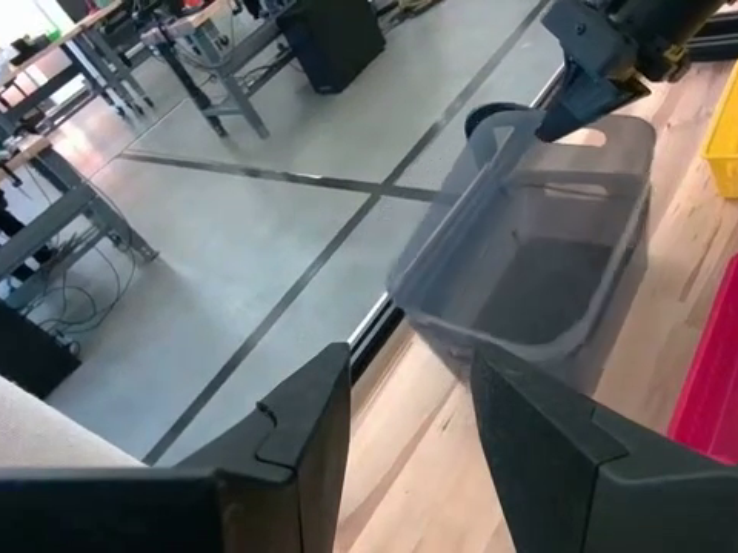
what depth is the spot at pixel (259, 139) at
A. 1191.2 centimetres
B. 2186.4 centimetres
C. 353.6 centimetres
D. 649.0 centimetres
C.

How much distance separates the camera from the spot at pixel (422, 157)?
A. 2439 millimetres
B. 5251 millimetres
A.

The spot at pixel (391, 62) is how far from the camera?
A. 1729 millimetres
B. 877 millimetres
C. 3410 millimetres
C.

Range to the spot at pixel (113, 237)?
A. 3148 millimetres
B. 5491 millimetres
A.

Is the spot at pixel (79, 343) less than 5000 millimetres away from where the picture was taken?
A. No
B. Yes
B.

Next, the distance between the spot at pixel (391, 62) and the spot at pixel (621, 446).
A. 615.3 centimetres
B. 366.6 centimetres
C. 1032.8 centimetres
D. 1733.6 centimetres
B.

